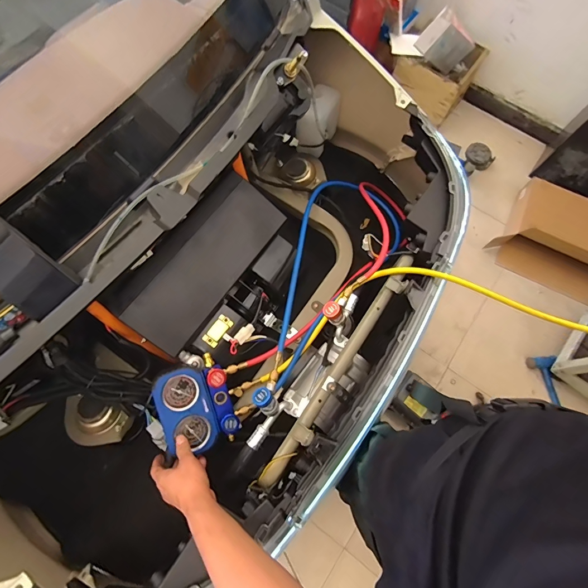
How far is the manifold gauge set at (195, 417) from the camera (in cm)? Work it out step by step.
Endpoints: (182, 366), (205, 451)
True span ≈ 16.0 cm
Apparent span = √((205 - 182)² + (451 - 366)²) = 88 px
Focal length ≈ 340 px
Distance = focal length × true span / apparent span = 340 × 16.0 / 88 = 61.8 cm
